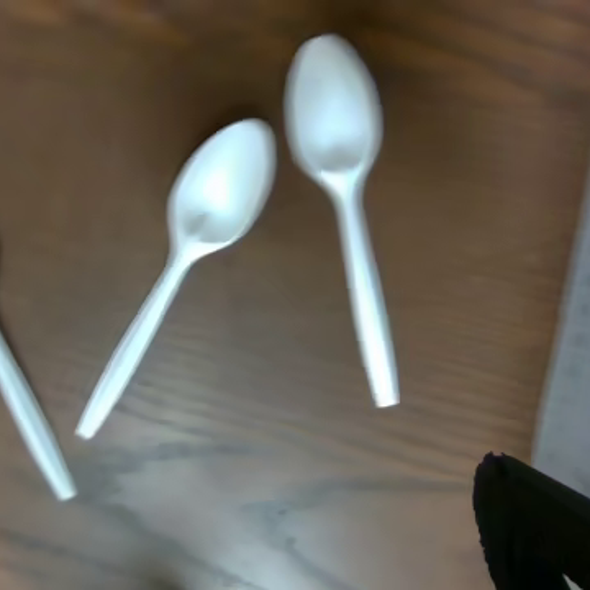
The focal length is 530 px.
(1) In the eye-in-hand camera, how far vertically is the white plastic spoon located at x=218, y=197 from the gripper's approach line (centimeters)?
Solution: Up by 0.7cm
